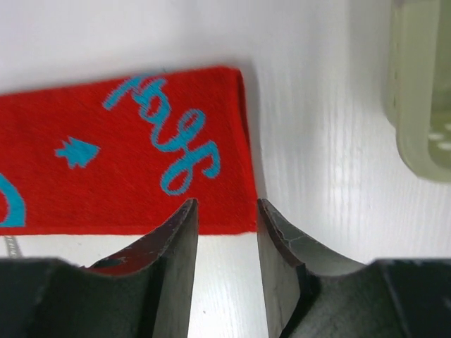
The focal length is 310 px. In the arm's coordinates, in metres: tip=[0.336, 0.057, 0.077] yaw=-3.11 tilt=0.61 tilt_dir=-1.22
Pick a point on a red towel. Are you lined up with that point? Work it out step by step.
Red towel: pixel (82, 158)
Going straight down, the gripper lands at: (248, 164)
Gap right in the picture: about -0.133 m
Gap up in the picture: about -0.004 m
Picture right, in the arm's axes = (cos(yaw), sin(yaw)) = (cos(-3.11), sin(-3.11)) = (-1.000, -0.032)
Picture up, in the arm's axes = (-sin(yaw), cos(yaw)) = (0.032, -1.000)
Move = gap right * picture right + gap up * picture up = -0.133 * (-1.000, -0.032) + (-0.004) * (0.032, -1.000) = (0.133, 0.008) m
Goal = tip + move = (0.336, 0.057) + (0.133, 0.008) = (0.469, 0.065) m
Distance to move = sqrt(0.133^2 + 0.008^2) = 0.133 m
Lined up (within 0.02 m)? 0.133 >= 0.02, so no
